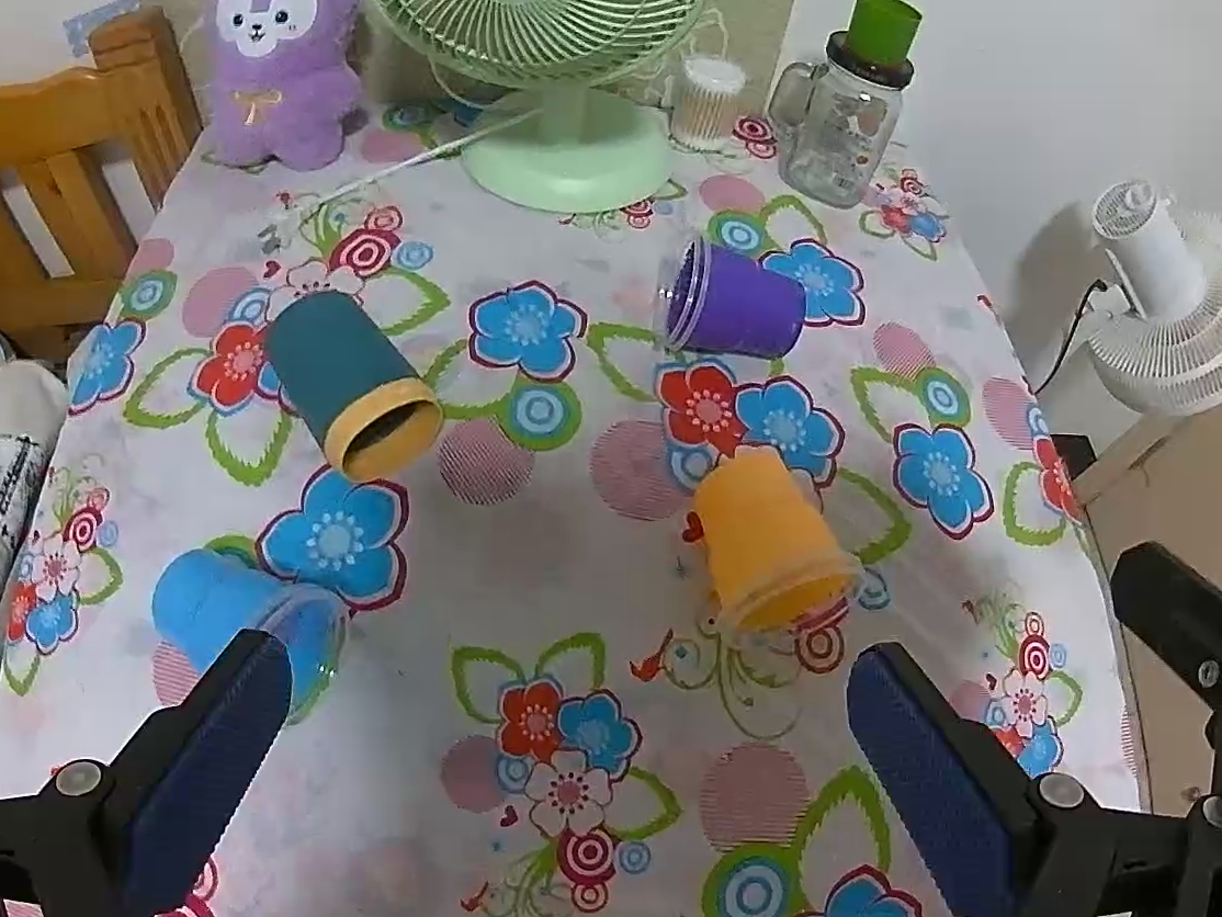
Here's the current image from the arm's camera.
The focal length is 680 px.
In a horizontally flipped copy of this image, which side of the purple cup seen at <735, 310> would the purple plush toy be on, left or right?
Right
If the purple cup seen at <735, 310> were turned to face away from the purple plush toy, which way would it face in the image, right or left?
Right
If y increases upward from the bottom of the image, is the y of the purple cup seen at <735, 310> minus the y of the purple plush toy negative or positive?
Negative
